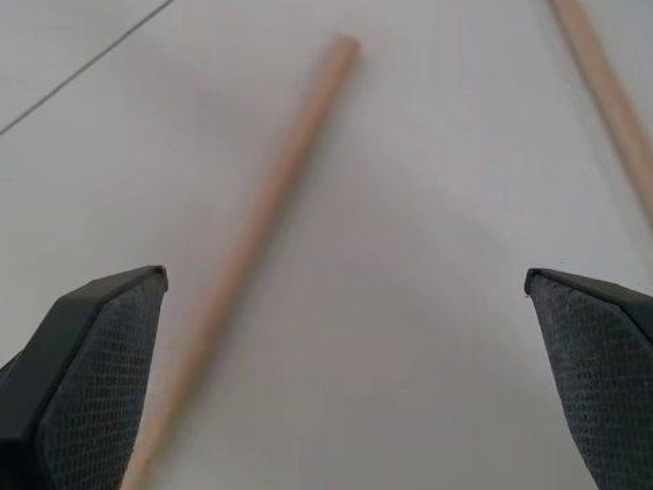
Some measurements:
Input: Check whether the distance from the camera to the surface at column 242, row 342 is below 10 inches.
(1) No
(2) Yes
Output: 2
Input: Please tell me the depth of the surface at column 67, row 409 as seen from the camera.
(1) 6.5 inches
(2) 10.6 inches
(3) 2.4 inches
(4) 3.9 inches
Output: 3
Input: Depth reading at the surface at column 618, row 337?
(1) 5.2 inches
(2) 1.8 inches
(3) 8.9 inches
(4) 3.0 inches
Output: 4
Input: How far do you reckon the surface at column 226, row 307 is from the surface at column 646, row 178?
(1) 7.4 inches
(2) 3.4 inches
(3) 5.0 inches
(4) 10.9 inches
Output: 3
